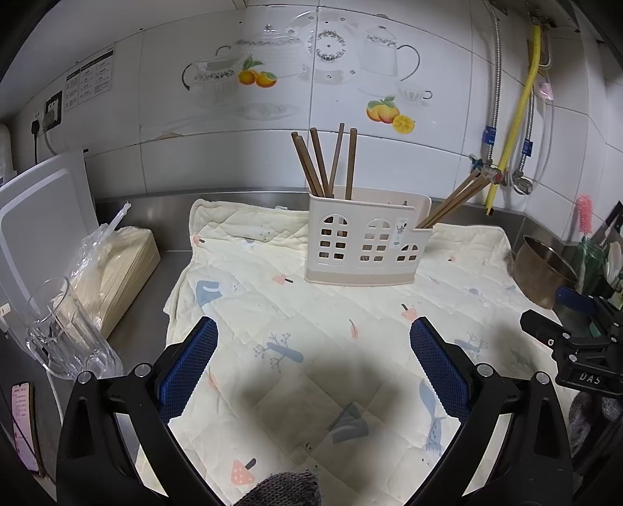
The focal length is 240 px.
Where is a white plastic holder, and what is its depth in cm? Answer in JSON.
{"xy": [366, 239], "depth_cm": 33.9}
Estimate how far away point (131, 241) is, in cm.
33.9
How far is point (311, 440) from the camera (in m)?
0.176
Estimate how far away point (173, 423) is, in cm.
16.4
